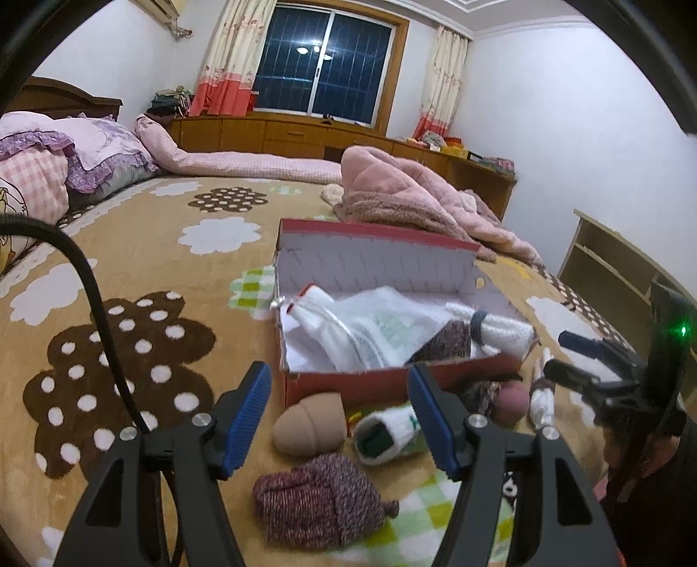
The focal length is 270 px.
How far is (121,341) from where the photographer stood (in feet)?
0.658

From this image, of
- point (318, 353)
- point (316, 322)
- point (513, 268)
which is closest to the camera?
point (316, 322)

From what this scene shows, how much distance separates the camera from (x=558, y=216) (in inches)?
49.98

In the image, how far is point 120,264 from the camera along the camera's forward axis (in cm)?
32.0

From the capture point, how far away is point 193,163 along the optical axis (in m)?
0.857

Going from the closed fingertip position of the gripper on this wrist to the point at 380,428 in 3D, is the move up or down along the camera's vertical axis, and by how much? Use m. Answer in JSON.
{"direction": "down", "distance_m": 0.051}

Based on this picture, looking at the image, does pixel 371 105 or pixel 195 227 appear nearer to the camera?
pixel 195 227

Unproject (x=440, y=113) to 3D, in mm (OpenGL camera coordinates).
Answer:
(1110, 1982, -2203)

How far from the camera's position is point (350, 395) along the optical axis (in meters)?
0.189

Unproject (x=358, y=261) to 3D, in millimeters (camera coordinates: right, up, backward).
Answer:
(26, 44, -319)

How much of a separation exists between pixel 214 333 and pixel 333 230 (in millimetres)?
165

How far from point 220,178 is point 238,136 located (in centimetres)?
134.8

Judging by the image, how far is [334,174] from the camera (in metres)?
1.027

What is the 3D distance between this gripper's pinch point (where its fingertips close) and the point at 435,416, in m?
0.062

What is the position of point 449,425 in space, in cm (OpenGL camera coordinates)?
(3.5, -3.9, -7.1)

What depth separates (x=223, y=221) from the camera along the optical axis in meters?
0.505

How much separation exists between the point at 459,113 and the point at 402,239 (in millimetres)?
2991

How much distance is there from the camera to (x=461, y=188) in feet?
6.988

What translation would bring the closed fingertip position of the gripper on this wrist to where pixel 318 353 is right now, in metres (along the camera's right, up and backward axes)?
(-0.017, -0.015, -0.112)

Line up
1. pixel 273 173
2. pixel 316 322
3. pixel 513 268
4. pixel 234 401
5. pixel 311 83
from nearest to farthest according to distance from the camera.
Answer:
pixel 234 401 → pixel 316 322 → pixel 513 268 → pixel 273 173 → pixel 311 83

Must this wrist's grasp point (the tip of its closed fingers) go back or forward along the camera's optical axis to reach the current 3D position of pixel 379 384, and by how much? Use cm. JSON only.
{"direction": "forward", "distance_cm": 5.7}

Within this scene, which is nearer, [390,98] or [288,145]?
[288,145]

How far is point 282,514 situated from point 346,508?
0.109 ft

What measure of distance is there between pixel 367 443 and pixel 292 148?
233.1cm

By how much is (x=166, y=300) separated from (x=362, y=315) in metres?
0.229

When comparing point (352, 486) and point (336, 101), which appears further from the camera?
point (336, 101)

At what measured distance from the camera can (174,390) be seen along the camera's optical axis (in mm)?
178
